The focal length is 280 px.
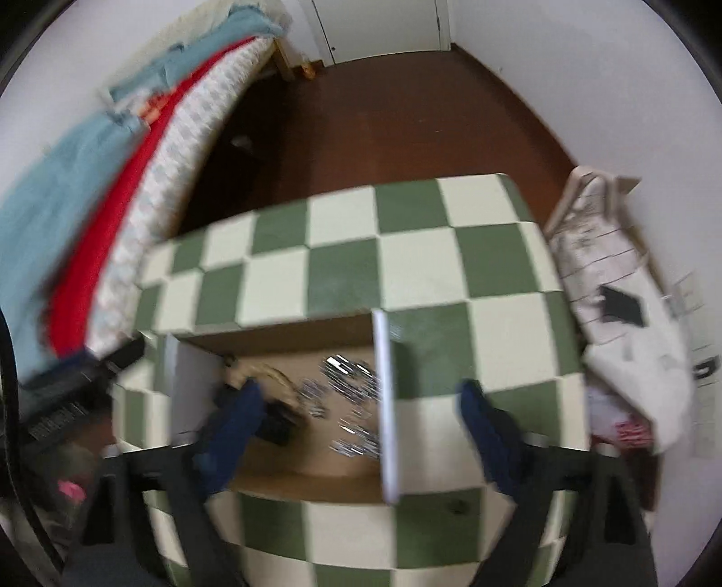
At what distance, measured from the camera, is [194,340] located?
0.676 feet

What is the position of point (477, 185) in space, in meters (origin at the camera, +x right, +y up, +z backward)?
(0.132, 0.135, -0.271)

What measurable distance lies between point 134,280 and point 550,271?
1.988 ft

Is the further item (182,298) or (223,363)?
(182,298)

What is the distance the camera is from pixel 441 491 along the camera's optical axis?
0.178 metres

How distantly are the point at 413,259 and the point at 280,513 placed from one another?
26.7 centimetres

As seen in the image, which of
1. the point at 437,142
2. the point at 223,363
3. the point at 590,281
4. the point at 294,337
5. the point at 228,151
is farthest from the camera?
the point at 228,151

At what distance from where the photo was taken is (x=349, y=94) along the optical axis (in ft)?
3.830

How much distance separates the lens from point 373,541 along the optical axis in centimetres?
17.2

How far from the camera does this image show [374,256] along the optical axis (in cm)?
26.4

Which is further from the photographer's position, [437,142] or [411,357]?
[437,142]

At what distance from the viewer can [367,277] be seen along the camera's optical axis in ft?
0.846

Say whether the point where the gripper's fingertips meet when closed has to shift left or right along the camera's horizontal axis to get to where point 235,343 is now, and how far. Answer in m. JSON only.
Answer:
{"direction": "left", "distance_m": 0.104}

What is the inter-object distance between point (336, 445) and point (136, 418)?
0.285m

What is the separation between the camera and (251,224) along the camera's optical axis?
31.8 centimetres

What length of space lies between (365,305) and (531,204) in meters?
0.809

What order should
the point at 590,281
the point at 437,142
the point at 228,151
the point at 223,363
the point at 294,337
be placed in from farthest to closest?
1. the point at 228,151
2. the point at 437,142
3. the point at 590,281
4. the point at 223,363
5. the point at 294,337

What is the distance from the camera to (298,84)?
137.2cm

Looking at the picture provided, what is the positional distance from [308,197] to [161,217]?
1.824 feet

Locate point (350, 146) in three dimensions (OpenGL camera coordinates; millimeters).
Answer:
(-34, 637, -977)

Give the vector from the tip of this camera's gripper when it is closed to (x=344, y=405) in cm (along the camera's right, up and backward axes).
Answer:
(-1.3, -4.4, -9.0)

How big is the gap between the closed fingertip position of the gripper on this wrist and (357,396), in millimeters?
96

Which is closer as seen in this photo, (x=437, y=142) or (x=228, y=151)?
(x=437, y=142)

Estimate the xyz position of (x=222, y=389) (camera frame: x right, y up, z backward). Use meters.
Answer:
(-0.113, -0.068, -0.203)

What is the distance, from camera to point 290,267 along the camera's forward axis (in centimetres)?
28.0

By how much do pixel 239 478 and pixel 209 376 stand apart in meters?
0.100

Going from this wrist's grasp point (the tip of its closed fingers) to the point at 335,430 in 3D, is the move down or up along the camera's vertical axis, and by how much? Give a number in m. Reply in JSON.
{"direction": "down", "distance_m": 0.065}
